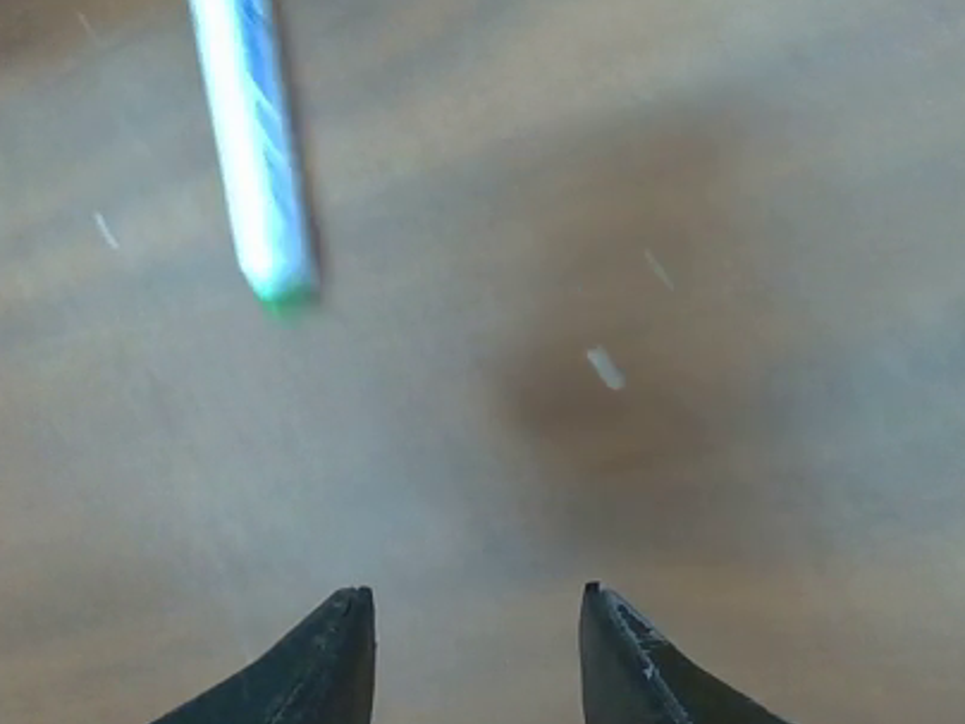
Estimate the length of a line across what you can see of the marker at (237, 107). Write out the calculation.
Physical size ≈ 1.4 cm
Edges: (210, 112), (285, 99)
Size in pixels = √((285 - 210)² + (112 - 99)²) = 76 px
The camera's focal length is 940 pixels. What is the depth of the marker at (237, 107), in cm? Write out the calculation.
Distance from the camera = focal length · physical size / size in pixels = 940 · 1.4 / 76 = 17.3 cm
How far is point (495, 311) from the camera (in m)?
0.183
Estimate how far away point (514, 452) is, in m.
0.192
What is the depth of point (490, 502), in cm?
19.7
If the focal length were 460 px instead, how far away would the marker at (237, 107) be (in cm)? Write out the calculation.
Distance from the camera = focal length · physical size / size in pixels = 460 · 1.4 / 76 = 8.5 cm
